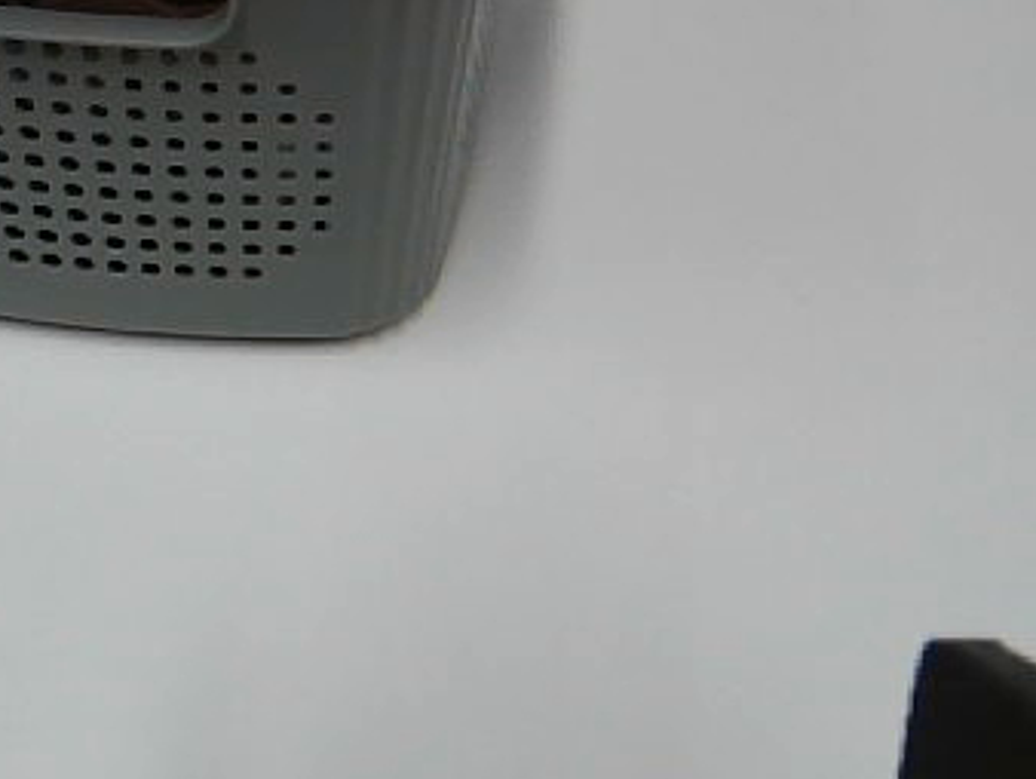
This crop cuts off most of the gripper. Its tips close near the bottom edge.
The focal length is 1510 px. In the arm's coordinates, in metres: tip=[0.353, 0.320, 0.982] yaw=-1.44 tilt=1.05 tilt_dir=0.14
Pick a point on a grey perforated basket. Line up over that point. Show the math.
Grey perforated basket: at (90, 161)
Going straight down, the gripper lands: below the image
Offset right in the image ≈ -0.054 m
Offset up in the image ≈ 0.262 m
Image right, in the arm's axes = (cos(yaw), sin(yaw)) = (cos(-1.44), sin(-1.44)) = (0.130, -0.991)
Image up, in the arm's axes = (-sin(yaw), cos(yaw)) = (0.991, 0.130)
Move = offset right × image right + offset up × image up = -0.054 × (0.130, -0.991) + 0.262 × (0.991, 0.130) = (0.253, 0.088) m
New position = tip + move = (0.353, 0.320) + (0.253, 0.088) = (0.606, 0.408) m
Length of the move = √(0.253² + 0.088²) = 0.268 m
Lined up before moving (within 0.02 m)? 0.268 ≥ 0.02, so no
